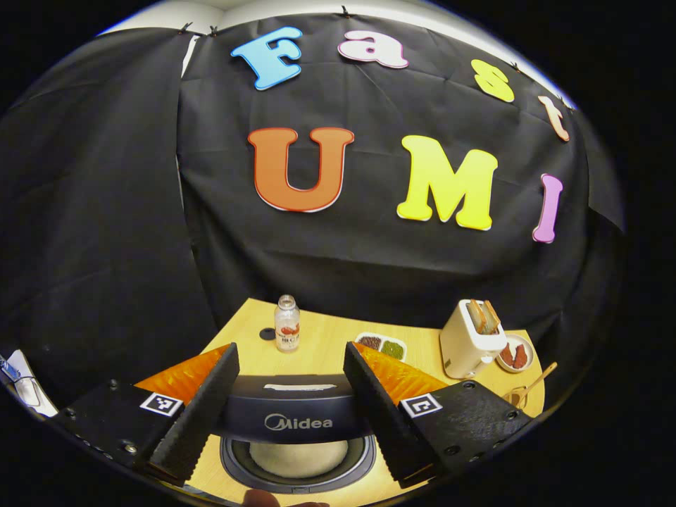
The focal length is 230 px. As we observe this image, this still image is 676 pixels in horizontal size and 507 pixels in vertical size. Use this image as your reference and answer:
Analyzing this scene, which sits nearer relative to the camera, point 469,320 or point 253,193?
point 469,320

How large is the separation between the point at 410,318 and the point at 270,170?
741mm

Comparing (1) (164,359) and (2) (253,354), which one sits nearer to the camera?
(2) (253,354)

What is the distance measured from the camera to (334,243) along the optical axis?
0.665m

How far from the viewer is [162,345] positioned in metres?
0.610

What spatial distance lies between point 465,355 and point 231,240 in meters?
0.781

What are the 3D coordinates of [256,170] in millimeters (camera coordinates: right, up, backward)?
(-226, 275, -578)

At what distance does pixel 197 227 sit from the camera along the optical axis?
2.141 ft

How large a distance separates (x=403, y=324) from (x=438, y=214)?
46.7 centimetres

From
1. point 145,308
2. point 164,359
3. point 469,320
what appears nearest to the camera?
point 469,320

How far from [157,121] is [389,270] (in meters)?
0.914

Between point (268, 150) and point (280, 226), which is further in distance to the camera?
point (280, 226)

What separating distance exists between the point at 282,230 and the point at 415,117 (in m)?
0.554

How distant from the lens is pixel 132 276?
1.591 ft

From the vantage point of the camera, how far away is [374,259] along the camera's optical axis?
677 mm

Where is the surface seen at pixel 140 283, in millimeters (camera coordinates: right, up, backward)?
(-632, -111, -514)

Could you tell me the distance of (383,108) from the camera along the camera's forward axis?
492 mm

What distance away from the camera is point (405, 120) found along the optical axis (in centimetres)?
50.4

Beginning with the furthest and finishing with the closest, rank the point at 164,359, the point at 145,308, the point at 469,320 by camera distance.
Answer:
the point at 164,359 > the point at 145,308 > the point at 469,320

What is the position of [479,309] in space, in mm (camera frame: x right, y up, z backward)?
(369, -156, -478)

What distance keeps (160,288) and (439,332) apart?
3.131ft

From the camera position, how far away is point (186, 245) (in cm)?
64.2

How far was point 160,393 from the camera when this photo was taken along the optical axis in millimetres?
59
